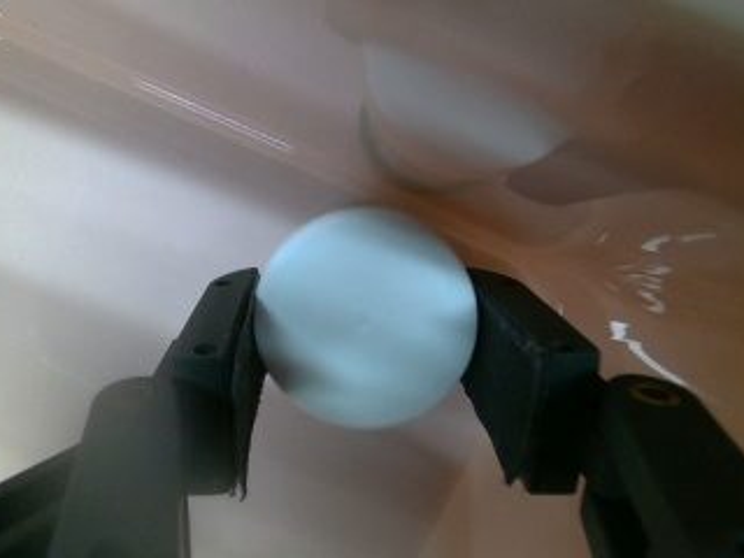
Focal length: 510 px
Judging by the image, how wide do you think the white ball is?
I'd say 3.9 cm.
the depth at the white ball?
Around 8.9 cm.
